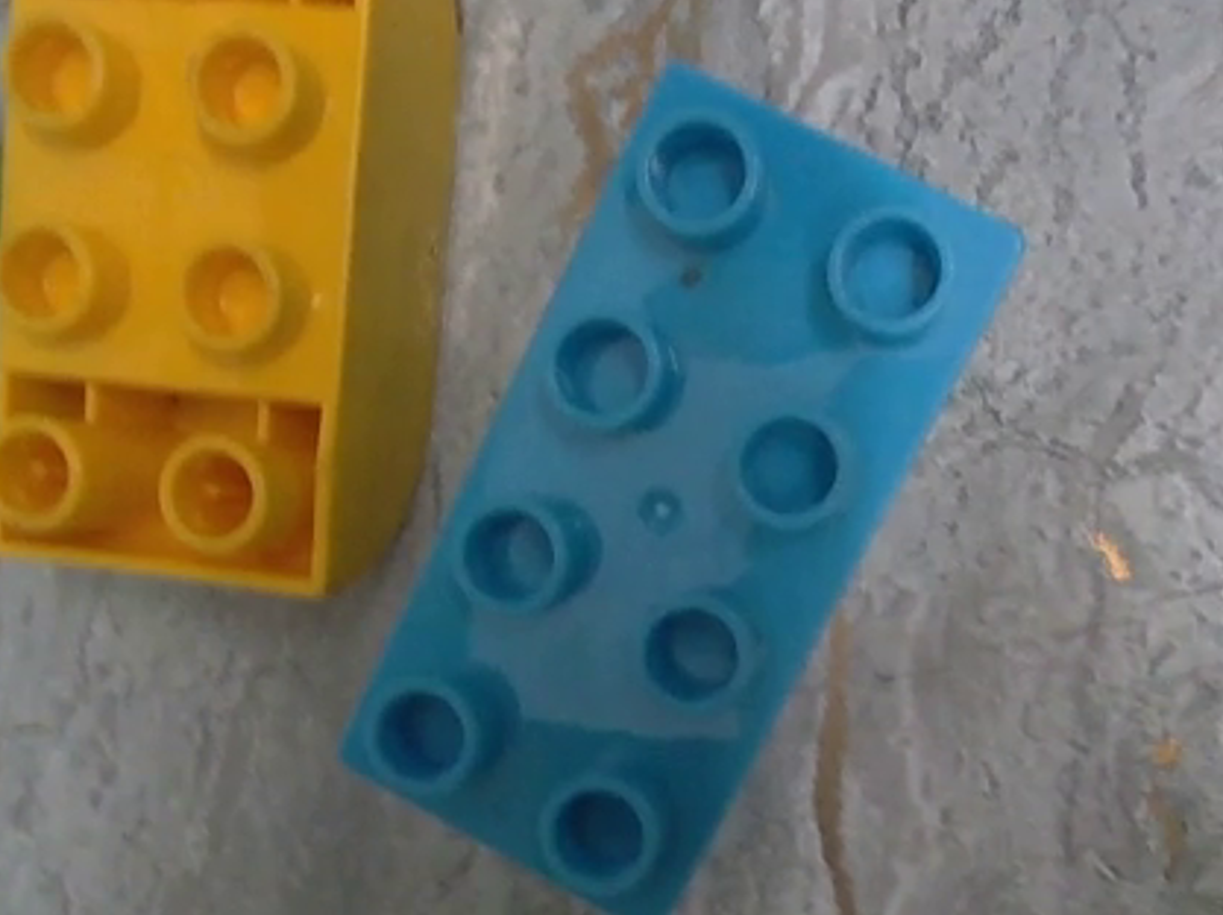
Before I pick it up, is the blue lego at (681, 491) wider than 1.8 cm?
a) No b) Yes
b) Yes
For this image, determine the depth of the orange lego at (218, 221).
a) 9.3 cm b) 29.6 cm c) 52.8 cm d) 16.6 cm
a) 9.3 cm
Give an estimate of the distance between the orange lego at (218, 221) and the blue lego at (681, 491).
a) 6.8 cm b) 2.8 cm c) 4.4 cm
c) 4.4 cm
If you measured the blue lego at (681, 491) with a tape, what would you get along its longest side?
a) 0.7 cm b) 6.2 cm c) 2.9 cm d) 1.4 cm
b) 6.2 cm
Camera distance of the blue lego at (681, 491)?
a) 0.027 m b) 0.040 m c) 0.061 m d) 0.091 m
d) 0.091 m
